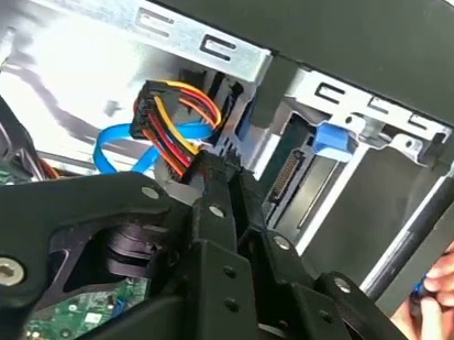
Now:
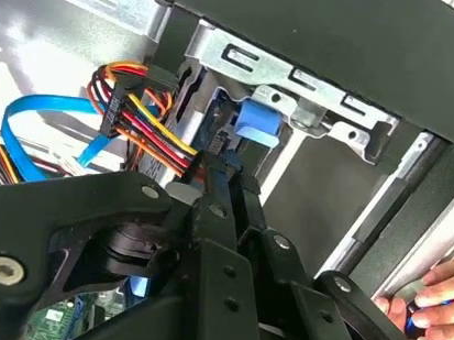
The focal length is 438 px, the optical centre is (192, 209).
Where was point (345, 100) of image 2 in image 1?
[411, 118]
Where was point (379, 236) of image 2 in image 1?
[433, 227]
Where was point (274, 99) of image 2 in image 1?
[347, 121]
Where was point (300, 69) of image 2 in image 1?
[378, 97]
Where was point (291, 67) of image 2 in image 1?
[371, 97]
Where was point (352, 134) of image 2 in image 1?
[408, 143]
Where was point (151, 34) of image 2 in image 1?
[256, 80]
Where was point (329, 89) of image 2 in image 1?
[398, 111]
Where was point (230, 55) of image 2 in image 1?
[321, 92]
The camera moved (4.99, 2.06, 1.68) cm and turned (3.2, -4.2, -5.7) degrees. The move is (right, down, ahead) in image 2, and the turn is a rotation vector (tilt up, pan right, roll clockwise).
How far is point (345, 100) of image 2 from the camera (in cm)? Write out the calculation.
In image 1: (411, 118)
Lens distortion: small
Corrected for the turn = (411, 118) rotated by (-3.2, 4.2, 5.7) degrees = (458, 164)
Shift in x = 458 - 345 = 113 px
Pixels from centre = 458 - 192 = 266 px
Depth = (focal length * move right - pixels from centre * move ahead) / shift = (438 * 4.99 - 266 * 1.68) / 113 = (2185.62 - 446.88) / 113 = 1738.74 / 113 = 15.4 cm
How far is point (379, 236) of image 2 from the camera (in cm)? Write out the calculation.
In image 1: (433, 227)
Lens distortion: small
Corrected for the turn = (433, 227) rotated by (-3.2, 4.2, 5.7) degrees = (474, 280)
Shift in x = 474 - 379 = 95 px
Pixels from centre = 474 - 192 = 282 px
Depth = (focal length * move right - pixels from centre * move ahead) / shift = (438 * 4.99 - 282 * 1.68) / 95 = (2185.62 - 473.76) / 95 = 1711.86 / 95 = 18.0 cm
